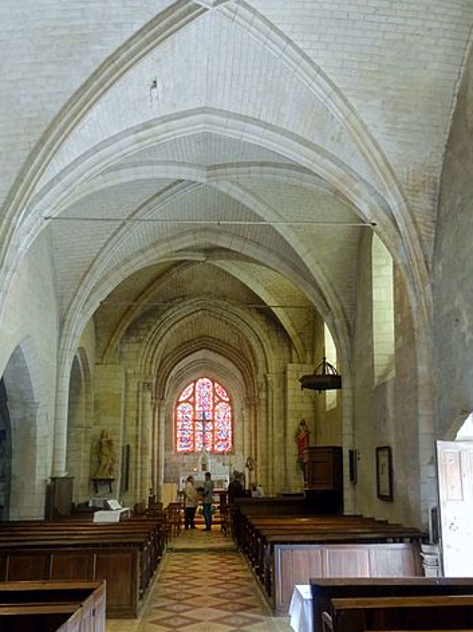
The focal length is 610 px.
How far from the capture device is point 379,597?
443 centimetres

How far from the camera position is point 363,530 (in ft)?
28.8

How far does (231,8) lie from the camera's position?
7575 millimetres

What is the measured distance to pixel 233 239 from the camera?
15.0 meters

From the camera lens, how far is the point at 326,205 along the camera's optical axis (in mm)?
12784

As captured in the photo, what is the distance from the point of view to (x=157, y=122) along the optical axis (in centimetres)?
972

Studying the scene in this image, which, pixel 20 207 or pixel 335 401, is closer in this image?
pixel 20 207

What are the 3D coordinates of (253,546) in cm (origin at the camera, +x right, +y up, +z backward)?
(30, -395, -1039)

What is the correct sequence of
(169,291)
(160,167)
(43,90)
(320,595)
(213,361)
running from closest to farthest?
(320,595) → (43,90) → (160,167) → (169,291) → (213,361)

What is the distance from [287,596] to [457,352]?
149 inches

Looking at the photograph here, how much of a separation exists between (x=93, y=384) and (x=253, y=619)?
1239 cm

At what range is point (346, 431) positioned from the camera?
538 inches

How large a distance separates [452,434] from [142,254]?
356 inches

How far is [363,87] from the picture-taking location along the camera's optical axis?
27.9 feet

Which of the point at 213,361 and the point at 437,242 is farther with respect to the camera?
the point at 213,361

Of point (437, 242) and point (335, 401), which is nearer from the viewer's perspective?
point (437, 242)

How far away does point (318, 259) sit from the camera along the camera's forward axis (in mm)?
13620

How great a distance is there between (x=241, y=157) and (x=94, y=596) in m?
8.86

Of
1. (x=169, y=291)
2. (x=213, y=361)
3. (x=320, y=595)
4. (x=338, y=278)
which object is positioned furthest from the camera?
(x=213, y=361)

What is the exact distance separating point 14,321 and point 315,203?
639 centimetres

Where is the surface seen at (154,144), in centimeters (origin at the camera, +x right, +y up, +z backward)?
(-131, 275, -993)

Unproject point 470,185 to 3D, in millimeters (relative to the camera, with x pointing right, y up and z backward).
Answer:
(2947, 1630, -7879)

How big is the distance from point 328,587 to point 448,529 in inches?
150
